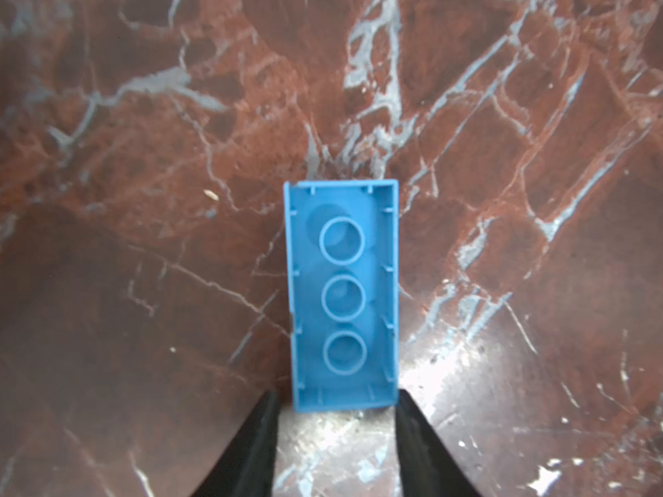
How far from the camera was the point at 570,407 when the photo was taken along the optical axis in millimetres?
105

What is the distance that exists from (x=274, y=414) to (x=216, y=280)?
4.4cm

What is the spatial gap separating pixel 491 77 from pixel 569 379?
4.13 inches

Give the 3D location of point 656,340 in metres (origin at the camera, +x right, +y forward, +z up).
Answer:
(0.121, 0.103, -0.032)

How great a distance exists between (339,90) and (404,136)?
2.4 cm

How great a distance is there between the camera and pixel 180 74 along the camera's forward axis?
0.085m

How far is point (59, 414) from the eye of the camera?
9.6 centimetres

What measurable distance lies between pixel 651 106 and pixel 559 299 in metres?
0.068

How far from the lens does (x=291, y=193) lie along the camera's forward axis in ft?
0.269

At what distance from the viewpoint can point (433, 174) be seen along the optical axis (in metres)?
0.092

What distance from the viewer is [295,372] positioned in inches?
3.31

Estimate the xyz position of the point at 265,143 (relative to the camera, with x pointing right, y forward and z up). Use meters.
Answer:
(-0.021, 0.089, 0.031)

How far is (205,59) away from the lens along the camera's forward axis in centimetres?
8.5

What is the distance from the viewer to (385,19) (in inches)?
3.38

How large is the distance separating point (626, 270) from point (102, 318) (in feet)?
0.595

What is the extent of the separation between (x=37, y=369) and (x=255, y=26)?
12.4 cm

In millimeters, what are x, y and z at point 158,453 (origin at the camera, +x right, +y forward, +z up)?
(-60, 99, -67)

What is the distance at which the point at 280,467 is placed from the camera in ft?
0.335
